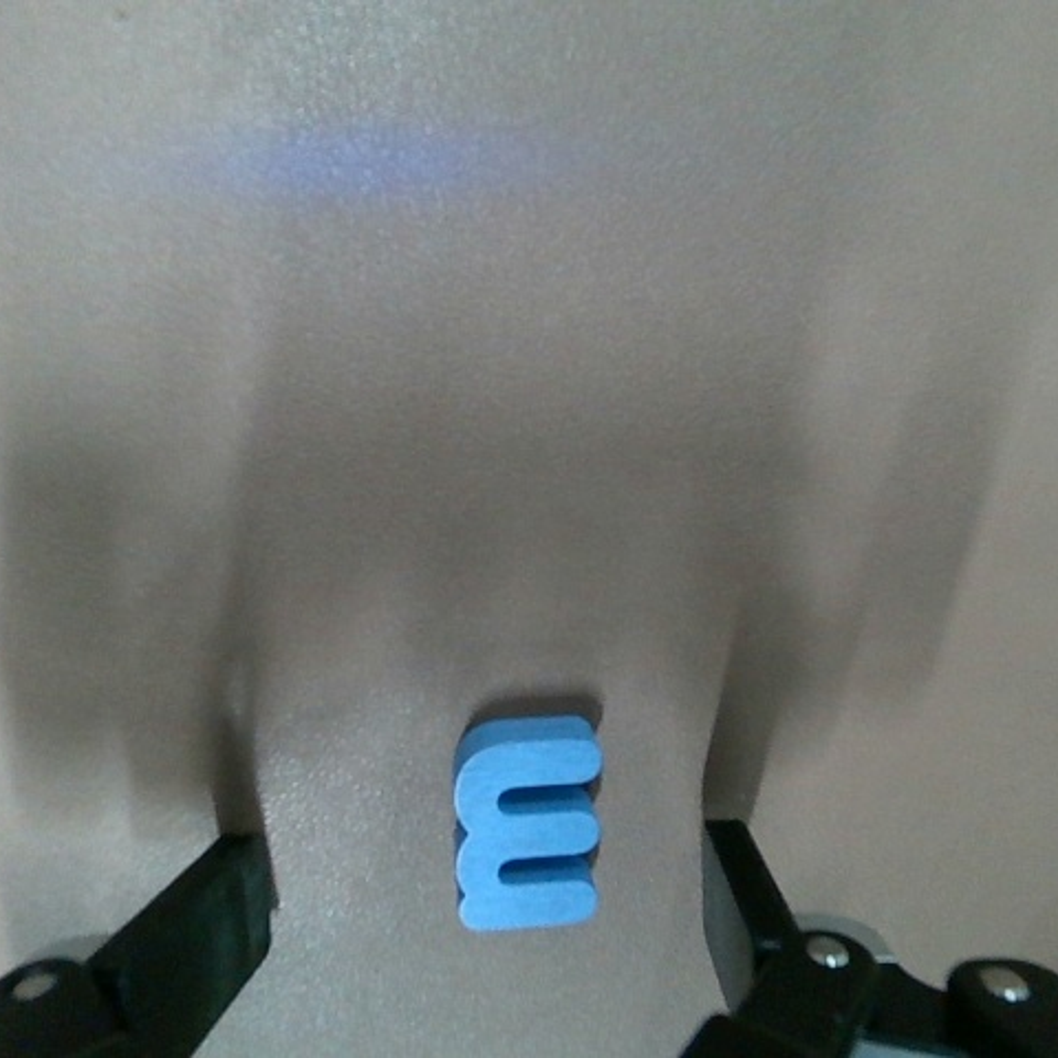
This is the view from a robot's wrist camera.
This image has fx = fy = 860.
Operator: How long is the blue letter seen at (x=530, y=818), as best you can tell? (in inches) Just the number.
Robot: 1.5
Operator: Edge to edge, how wide is the blue letter seen at (x=530, y=818)? (in inches) Just the number.
Robot: 0.9
Operator: Distance of the blue letter seen at (x=530, y=818) from the lens? (in inches) Just the number.
Robot: 5.5
